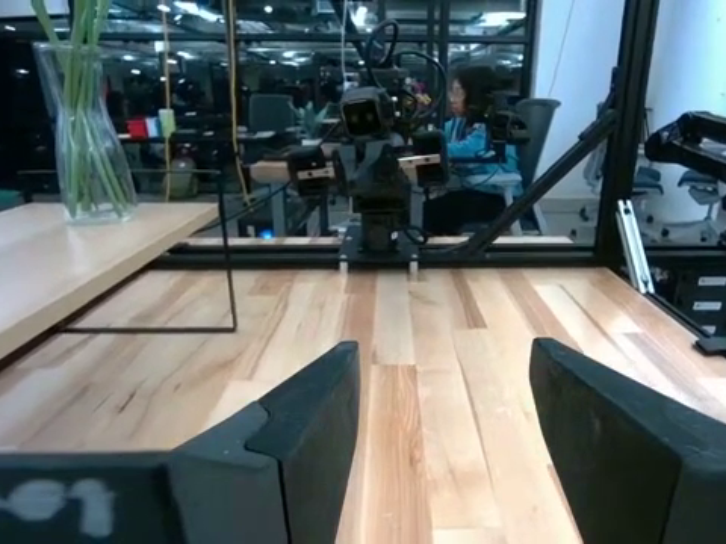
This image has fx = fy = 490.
Operator: Range to the spot at (567, 408)? A rough figure will do.
Robot: 8 cm
Operator: What's the front-to-back distance from the spot at (707, 244) to the spot at (17, 144), relative to the camera? A rough figure will do.
Robot: 363 cm
Operator: Tell me the distance from the viewpoint to the spot at (646, 62). A rough figure will do.
Robot: 64 cm
Operator: Could you estimate how far the spot at (569, 342) is from the camera? A rough figure will do.
Robot: 52 cm
Operator: am i right that the spot at (717, 319) is further from camera than the spot at (29, 357)
Robot: yes
